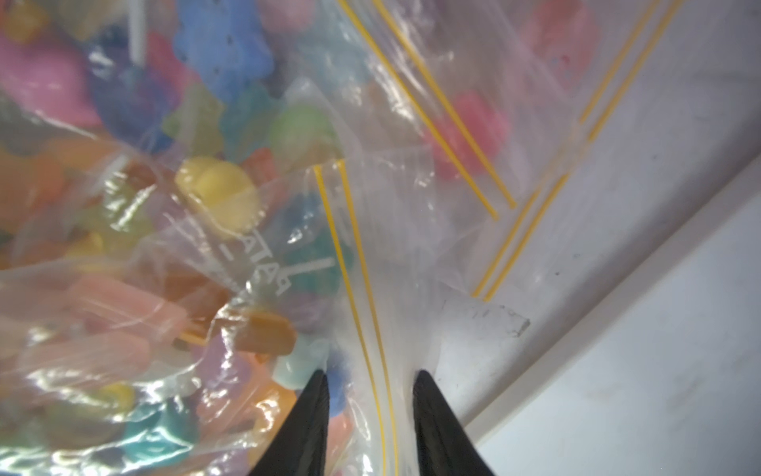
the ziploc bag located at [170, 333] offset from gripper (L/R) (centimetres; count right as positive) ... -6
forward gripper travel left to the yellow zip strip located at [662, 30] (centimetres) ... 3
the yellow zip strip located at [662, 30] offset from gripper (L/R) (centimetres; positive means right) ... 8
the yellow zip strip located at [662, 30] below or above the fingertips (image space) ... above
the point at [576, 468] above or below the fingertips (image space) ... below
